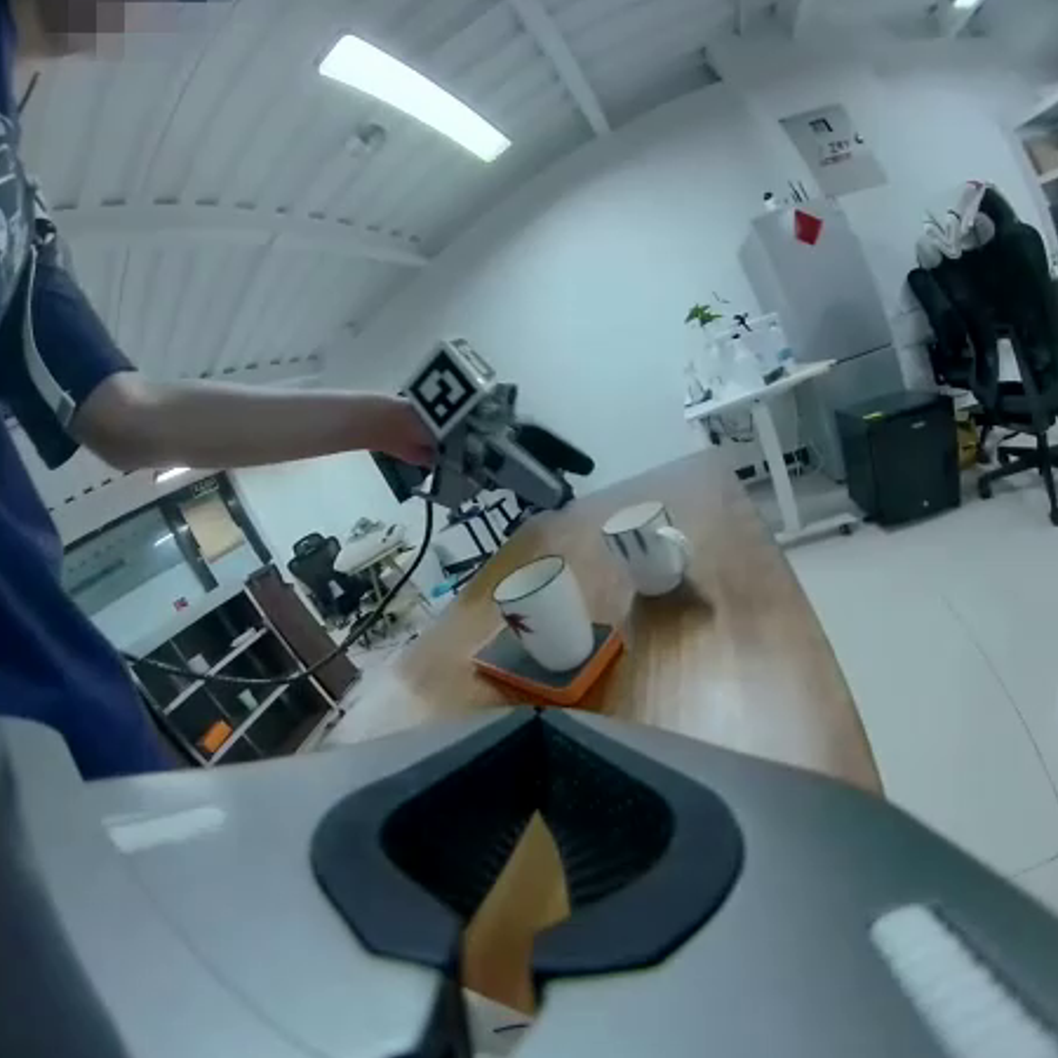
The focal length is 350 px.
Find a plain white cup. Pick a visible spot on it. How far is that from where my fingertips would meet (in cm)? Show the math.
Where the fingertips would meet: at (513, 703), depth ≈ 10.7 cm
Plain white cup: at (645, 541), depth ≈ 35.0 cm
Ahead = object depth - fingertip depth = 35.0 - 10.7 = 24.3 cm
Right of the fingertips ≈ 11.7 cm
Down from the fingertips ≈ -4.7 cm
Straight-line distance = sqrt(ahead^2 + right^2 + down^2) = sqrt(24.3^2 + 11.7^2 + (-4.7)^2) = 27.4 cm
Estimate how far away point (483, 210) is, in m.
2.26
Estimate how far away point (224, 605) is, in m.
1.77
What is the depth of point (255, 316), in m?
2.19
